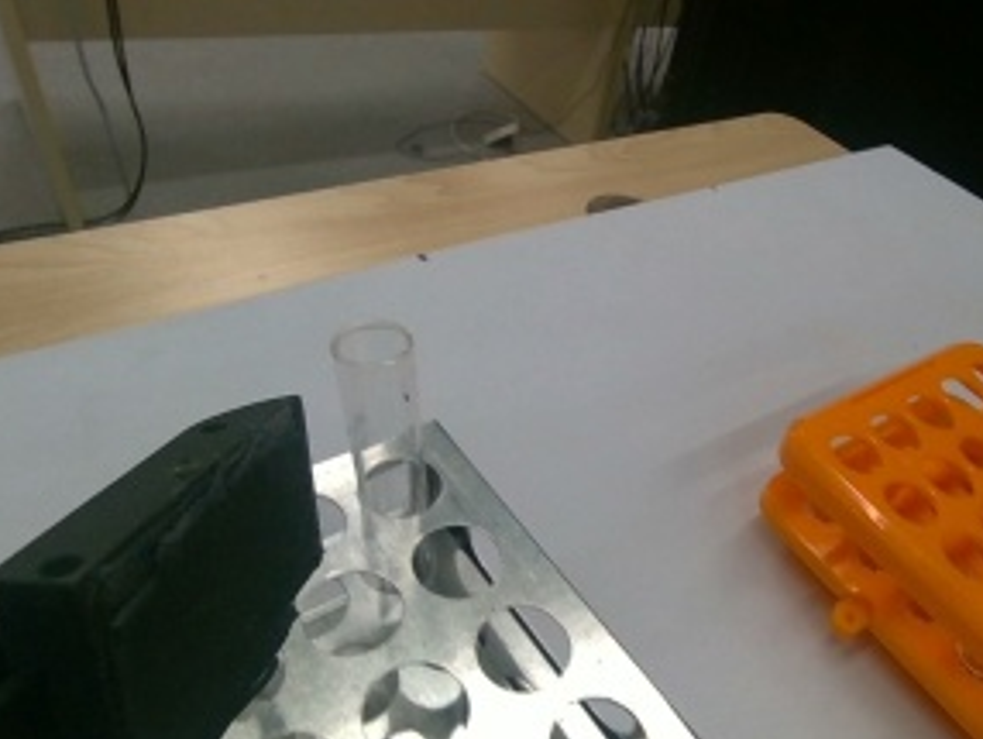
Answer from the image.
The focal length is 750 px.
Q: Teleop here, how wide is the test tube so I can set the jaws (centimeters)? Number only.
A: 1.4
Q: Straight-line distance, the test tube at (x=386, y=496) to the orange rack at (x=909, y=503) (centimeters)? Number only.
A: 16.2
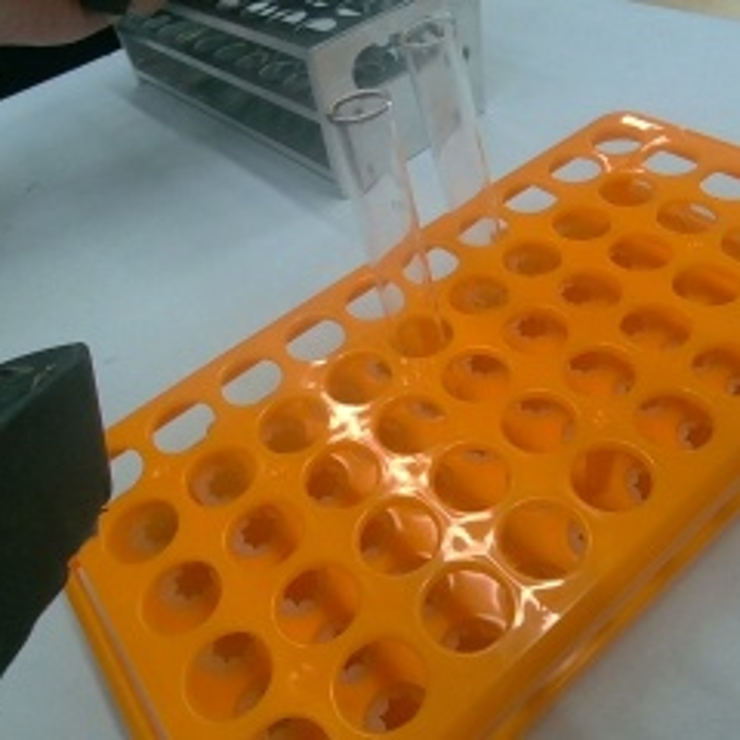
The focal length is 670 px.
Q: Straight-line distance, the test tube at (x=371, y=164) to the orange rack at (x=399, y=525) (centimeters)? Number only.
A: 8.3
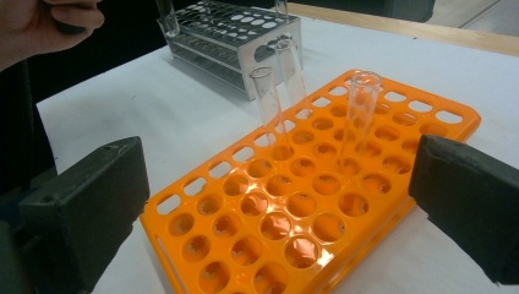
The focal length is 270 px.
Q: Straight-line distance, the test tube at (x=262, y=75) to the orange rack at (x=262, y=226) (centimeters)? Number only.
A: 9.3
